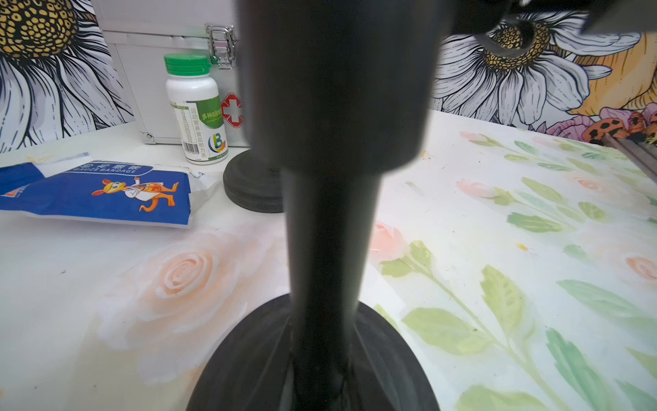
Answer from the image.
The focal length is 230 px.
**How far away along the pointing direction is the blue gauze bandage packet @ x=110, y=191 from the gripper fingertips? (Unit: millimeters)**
100

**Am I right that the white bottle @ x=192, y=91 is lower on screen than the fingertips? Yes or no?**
no

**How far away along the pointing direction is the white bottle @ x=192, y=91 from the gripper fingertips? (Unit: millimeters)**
200

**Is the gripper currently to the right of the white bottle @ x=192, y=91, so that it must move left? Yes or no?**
yes

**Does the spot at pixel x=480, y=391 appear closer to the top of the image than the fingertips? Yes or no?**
no

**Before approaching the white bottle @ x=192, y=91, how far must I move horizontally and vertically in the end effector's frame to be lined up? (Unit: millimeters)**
134 to the left, 73 up

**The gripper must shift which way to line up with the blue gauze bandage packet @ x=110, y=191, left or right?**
left

